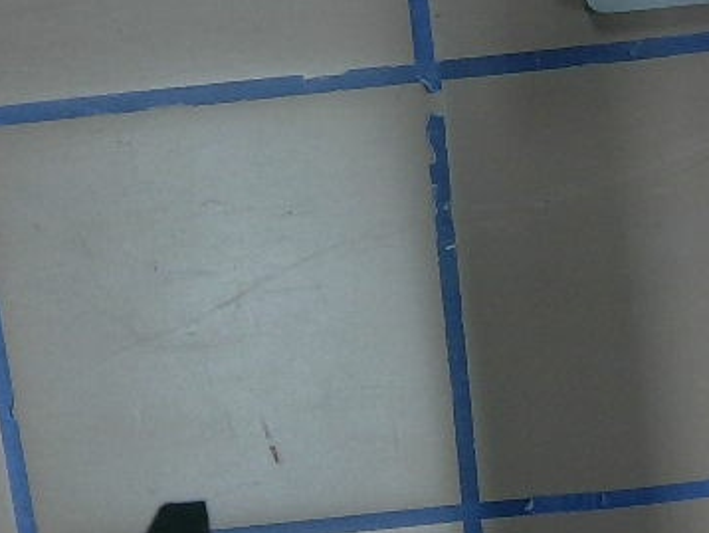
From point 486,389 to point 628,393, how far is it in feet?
0.251

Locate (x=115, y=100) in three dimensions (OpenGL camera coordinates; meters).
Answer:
(-0.121, 0.084, -0.468)

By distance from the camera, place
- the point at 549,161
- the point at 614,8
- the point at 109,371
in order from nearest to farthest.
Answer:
1. the point at 614,8
2. the point at 549,161
3. the point at 109,371

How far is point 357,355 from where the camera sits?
0.494 m

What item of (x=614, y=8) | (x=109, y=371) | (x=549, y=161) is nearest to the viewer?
(x=614, y=8)

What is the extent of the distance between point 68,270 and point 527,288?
9.45 inches

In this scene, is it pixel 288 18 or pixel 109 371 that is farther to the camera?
pixel 109 371

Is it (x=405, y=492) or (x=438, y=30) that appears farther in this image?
(x=405, y=492)

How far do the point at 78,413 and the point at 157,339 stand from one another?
0.060 metres

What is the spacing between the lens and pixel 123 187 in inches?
18.84

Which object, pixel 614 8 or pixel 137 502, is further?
pixel 137 502

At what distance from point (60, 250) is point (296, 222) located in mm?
123

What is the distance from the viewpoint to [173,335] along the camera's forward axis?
497 mm

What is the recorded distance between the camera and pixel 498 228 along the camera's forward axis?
0.474 m

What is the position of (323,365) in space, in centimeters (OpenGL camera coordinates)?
(-1.6, -5.2, -49.7)

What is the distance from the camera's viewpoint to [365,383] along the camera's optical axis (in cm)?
49.8

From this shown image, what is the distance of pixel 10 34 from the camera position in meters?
0.463

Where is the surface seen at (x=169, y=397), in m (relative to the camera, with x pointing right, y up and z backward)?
(-0.098, -0.069, -0.505)

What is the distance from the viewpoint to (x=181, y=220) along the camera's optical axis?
0.481m

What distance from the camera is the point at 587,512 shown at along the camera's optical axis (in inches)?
20.01

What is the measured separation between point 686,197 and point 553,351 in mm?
107

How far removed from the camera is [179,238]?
0.484 metres
